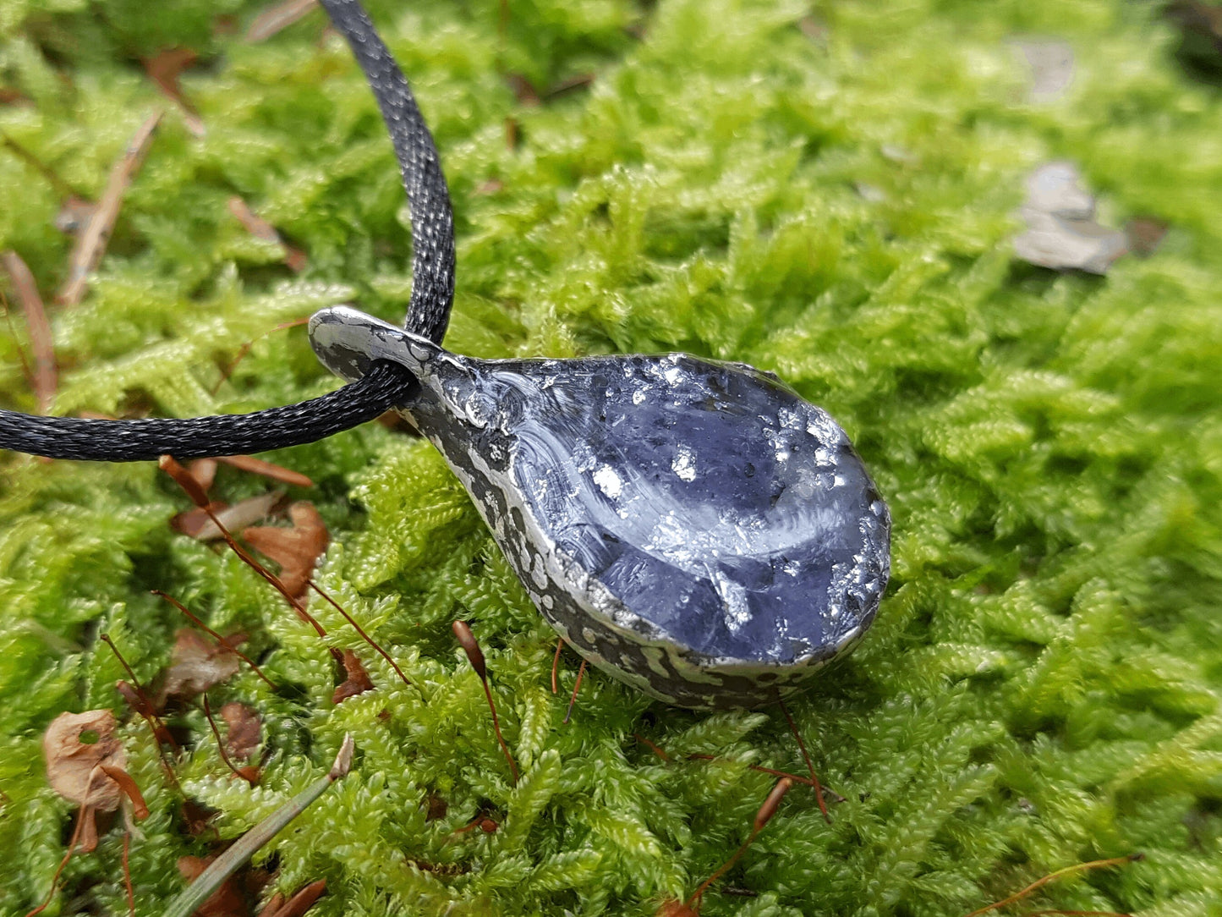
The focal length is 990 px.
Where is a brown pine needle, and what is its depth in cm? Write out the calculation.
Position in the image: (106, 214)
Edge pixels: (65, 304), (156, 112)
Span in the image = √((156 − 65)² + (304 − 112)²) = 212 px
Physical span ≈ 1.7 cm
Depth = focal length × physical span ÷ span in the image = 990 × 1.7 ÷ 212 = 7.9 cm
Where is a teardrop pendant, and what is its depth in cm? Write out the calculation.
Position in the image: (656, 507)
Edge pixels: (315, 321), (872, 620)
Span in the image = √((872 − 315)² + (620 − 321)²) = 632 px
Physical span ≈ 3.5 cm
Depth = focal length × physical span ÷ span in the image = 990 × 3.5 ÷ 632 = 5.5 cm
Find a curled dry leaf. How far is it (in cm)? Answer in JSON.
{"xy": [90, 768], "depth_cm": 5.6}
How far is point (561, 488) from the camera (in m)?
0.054
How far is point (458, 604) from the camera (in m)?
0.061
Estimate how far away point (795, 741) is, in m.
0.058
